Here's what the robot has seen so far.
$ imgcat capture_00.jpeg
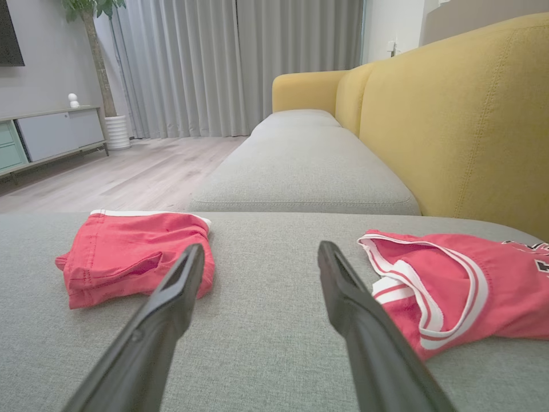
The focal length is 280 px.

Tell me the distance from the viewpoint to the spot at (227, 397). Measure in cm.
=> About 18.3 centimetres.
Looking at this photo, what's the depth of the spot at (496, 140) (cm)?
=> Roughly 52.9 centimetres from the viewpoint.
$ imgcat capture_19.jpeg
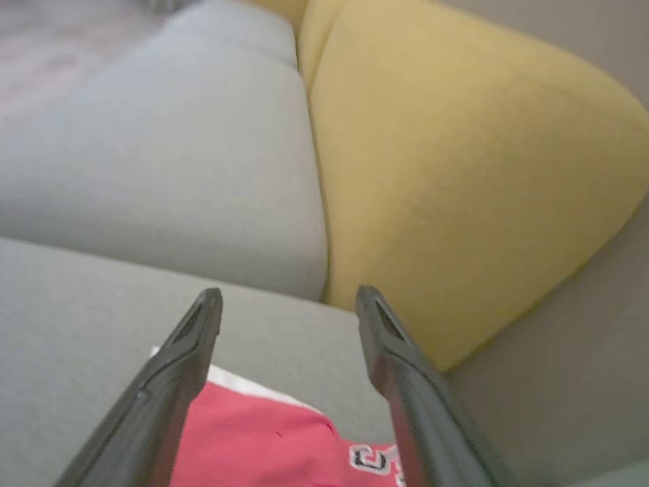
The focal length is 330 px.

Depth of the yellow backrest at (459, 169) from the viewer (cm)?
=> The camera is 42.0 centimetres from the yellow backrest at (459, 169).
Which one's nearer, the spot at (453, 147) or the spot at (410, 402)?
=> The spot at (410, 402), by the look of it.
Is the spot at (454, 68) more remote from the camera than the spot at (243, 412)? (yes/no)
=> Yes.
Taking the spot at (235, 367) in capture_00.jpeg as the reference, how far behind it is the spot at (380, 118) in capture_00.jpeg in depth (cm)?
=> That's about 97.5 centimetres.
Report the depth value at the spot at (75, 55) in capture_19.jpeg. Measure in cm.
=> Close to 161.5 centimetres.
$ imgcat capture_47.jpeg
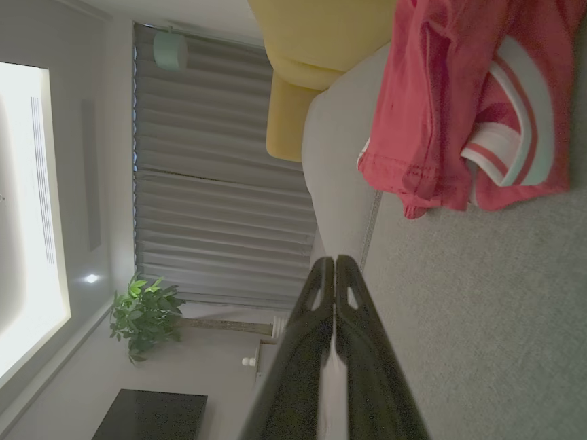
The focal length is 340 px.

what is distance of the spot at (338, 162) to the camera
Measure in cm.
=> I'd estimate 82.6 centimetres.
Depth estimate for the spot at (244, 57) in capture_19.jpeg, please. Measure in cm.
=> The camera is 117.8 centimetres from the spot at (244, 57) in capture_19.jpeg.
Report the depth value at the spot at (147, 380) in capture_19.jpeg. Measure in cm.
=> Maybe 6.7 centimetres.
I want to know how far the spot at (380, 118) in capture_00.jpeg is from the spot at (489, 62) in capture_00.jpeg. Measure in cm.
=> About 66.3 centimetres.
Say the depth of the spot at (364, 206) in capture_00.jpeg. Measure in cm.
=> It's roughly 63.1 centimetres from the lens.
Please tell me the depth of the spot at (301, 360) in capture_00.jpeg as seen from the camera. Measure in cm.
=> The camera is 20.9 centimetres from the spot at (301, 360) in capture_00.jpeg.
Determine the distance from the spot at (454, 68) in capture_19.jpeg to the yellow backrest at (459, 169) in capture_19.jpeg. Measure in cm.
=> It's about 14.2 centimetres.
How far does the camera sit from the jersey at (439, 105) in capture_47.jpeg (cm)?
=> That's 16.5 centimetres.
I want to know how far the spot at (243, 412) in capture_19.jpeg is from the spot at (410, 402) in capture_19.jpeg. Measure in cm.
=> Approximately 18.4 centimetres.
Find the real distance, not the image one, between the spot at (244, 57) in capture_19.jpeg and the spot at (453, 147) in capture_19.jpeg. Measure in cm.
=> Approximately 102.3 centimetres.
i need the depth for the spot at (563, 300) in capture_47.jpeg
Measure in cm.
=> 12.8 centimetres.
